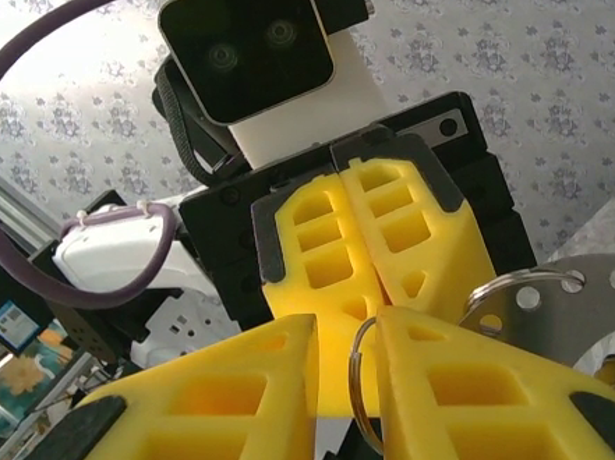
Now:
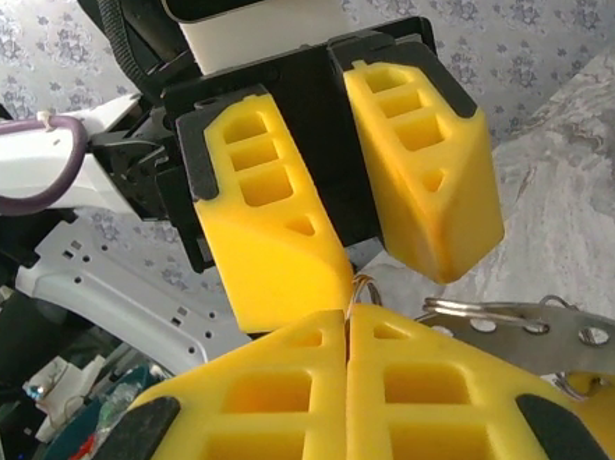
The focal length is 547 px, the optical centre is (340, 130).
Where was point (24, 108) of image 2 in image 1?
[139, 181]
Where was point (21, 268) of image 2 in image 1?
[134, 343]
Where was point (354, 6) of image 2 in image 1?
[444, 65]
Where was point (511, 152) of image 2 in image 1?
out of view
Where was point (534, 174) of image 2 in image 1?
out of view
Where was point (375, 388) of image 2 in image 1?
on the gripper
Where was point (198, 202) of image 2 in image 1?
moved
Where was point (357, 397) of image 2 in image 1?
on the gripper
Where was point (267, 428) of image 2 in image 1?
on the gripper
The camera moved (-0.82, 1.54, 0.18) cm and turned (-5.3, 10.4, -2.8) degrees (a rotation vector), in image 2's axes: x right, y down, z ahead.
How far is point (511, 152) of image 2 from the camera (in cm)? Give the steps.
Match in image 1: out of view, so can't triangulate
Depth ≈ 69.0 cm
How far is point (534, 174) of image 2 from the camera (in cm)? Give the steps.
Match in image 1: out of view, so can't triangulate
Depth ≈ 61.6 cm
